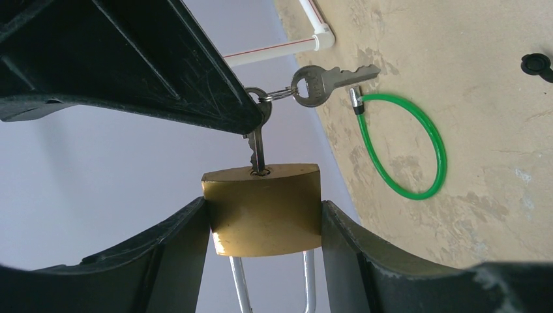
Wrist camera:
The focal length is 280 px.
Please determine whether the spot at (522, 223) is closer to the camera than the spot at (365, 238). Answer yes or no.
No
Estimate the distance between the camera and the spot at (119, 185).
0.67 m
Check whether the distance from the camera to the spot at (529, 138) is below 0.7 m. Answer yes or no.
Yes
